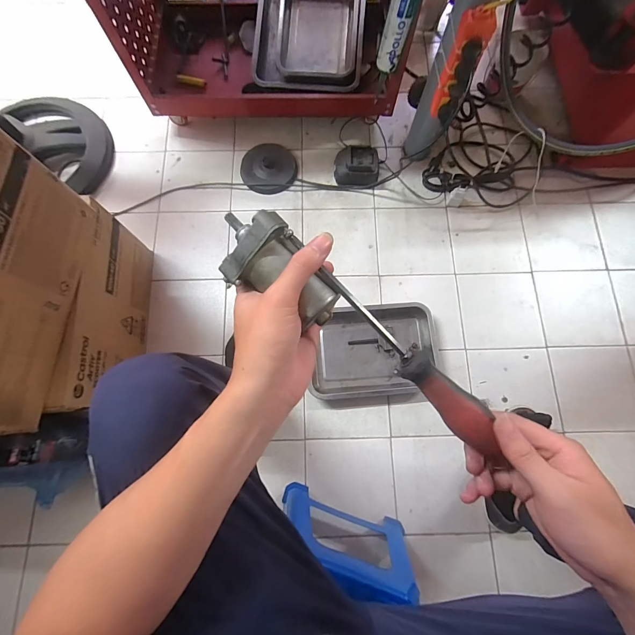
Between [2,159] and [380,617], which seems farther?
[2,159]

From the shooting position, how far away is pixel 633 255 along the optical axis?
2.707 ft

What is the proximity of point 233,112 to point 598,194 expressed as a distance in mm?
1025

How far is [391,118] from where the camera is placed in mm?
922

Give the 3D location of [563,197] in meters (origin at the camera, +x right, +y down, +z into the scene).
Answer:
(0.670, -0.326, 0.876)

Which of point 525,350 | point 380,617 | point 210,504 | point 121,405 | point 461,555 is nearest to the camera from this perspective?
point 210,504

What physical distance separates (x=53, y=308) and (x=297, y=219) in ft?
1.805

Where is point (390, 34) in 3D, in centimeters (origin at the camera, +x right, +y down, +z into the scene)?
(14.4, -56.1, 63.6)

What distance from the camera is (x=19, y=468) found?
24.97 inches

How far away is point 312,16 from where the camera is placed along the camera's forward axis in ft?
2.822

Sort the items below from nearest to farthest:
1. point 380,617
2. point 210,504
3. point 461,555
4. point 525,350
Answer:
point 210,504 < point 380,617 < point 461,555 < point 525,350

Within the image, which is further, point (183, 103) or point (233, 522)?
point (183, 103)

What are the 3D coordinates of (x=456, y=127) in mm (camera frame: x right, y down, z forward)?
(388, -531, 897)

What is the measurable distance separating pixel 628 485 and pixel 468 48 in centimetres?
95.7

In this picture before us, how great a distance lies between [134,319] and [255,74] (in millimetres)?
699

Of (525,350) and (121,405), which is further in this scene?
(525,350)

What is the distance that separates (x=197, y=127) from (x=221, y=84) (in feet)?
0.435

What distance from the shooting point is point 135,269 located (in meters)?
0.759

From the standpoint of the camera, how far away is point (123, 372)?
29.7cm

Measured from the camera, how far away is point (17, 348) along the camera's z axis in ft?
1.548

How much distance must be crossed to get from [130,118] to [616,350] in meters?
1.426

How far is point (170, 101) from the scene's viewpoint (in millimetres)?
836

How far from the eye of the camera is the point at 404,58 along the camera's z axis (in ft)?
2.298
